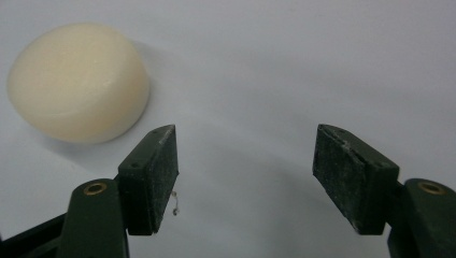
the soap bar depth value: 111 mm
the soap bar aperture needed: 67 mm
